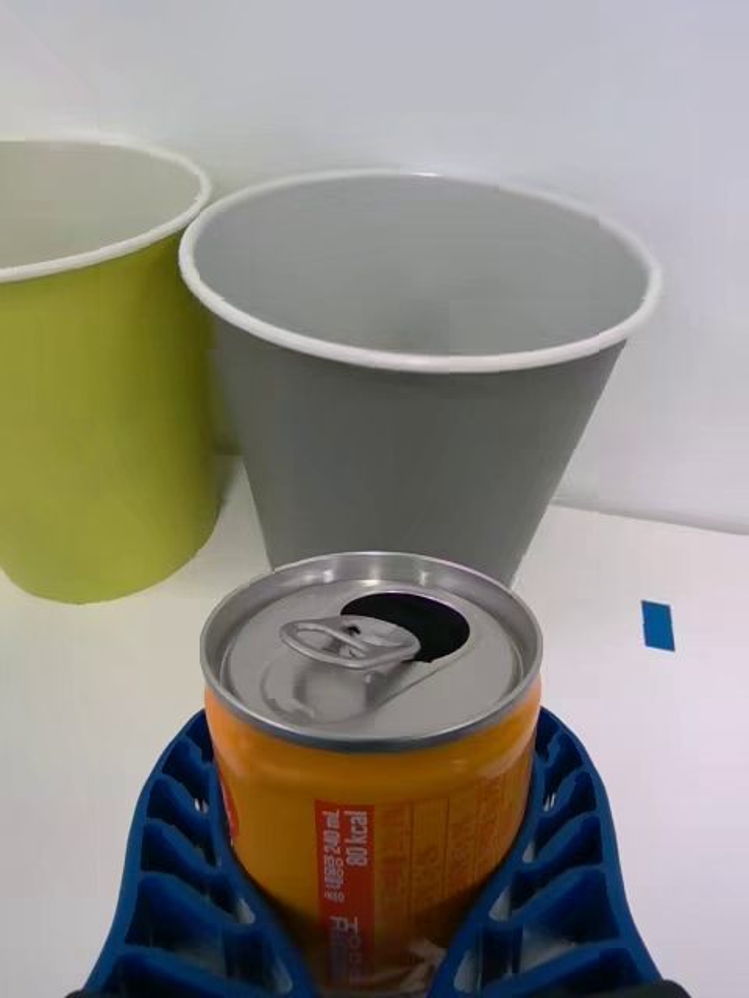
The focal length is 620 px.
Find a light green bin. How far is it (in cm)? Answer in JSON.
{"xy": [105, 438], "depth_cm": 31.2}
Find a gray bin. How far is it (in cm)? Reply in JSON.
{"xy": [362, 359], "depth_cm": 19.8}
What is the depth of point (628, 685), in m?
0.373
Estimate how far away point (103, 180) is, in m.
0.367
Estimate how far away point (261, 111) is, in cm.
33.5
